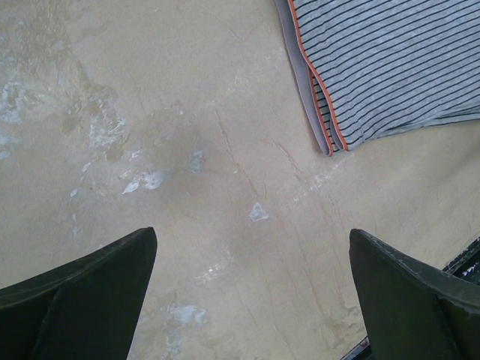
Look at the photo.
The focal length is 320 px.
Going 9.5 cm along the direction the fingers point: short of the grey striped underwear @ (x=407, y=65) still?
Yep.
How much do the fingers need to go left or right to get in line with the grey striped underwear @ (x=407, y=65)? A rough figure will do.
Right: 13 cm.
